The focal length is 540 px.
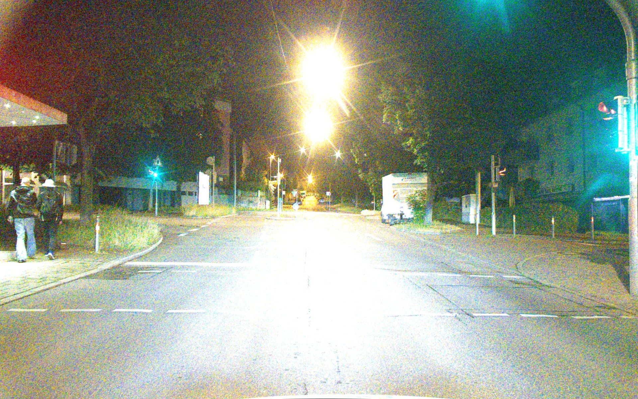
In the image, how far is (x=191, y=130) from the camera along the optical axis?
4996 centimetres

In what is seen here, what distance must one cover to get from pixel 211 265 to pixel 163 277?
2132 millimetres

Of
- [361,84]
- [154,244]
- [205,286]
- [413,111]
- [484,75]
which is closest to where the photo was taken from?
[205,286]

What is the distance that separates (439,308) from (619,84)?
3072 centimetres

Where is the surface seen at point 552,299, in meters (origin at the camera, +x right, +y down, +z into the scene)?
(3.67, 1.59, 8.65)

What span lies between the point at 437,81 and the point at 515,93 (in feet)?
16.2

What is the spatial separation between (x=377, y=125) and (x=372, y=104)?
3.47 m

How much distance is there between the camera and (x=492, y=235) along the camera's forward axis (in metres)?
22.6

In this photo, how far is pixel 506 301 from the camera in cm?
835

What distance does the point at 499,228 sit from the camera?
90.6 feet

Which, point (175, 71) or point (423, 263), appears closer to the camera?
point (423, 263)

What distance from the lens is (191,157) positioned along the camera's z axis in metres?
47.9

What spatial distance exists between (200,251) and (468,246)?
887 centimetres

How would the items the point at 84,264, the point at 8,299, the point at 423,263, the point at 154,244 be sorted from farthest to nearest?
the point at 154,244 > the point at 423,263 > the point at 84,264 > the point at 8,299

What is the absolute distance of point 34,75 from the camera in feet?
59.0

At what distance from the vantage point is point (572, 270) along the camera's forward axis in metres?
11.8

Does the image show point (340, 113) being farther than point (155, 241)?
Yes

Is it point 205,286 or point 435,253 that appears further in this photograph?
point 435,253

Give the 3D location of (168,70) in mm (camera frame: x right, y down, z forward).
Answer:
(-5492, -4219, 18942)

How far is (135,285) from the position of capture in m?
9.52

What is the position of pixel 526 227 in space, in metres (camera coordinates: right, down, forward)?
(10.46, 1.52, 27.77)

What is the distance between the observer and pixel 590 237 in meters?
22.3

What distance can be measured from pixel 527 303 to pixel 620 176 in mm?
28699
